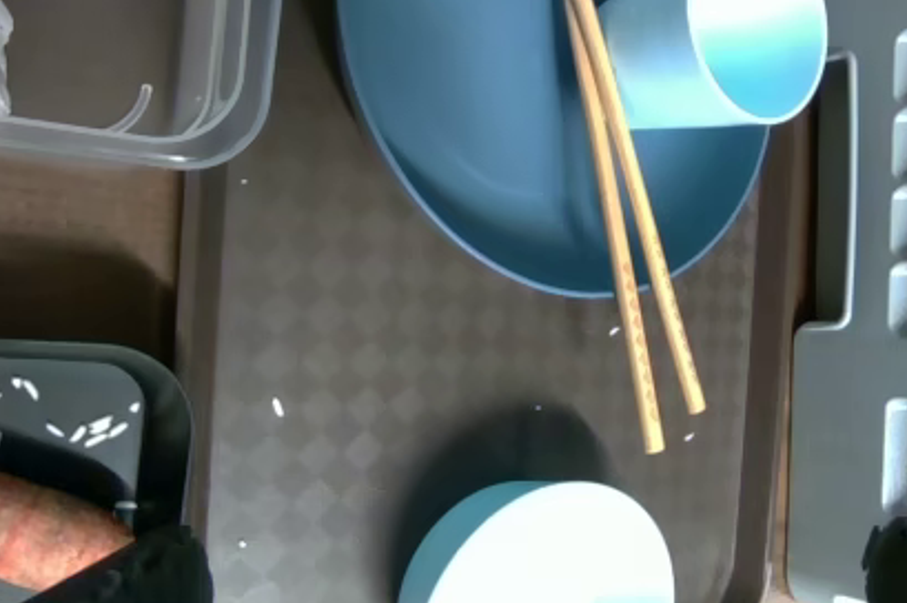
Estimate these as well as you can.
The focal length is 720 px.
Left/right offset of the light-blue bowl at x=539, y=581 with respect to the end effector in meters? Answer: 0.004 to the right
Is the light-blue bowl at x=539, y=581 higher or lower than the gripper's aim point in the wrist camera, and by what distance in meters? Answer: 0.180 down
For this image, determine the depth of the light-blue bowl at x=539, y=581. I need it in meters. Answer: 0.321
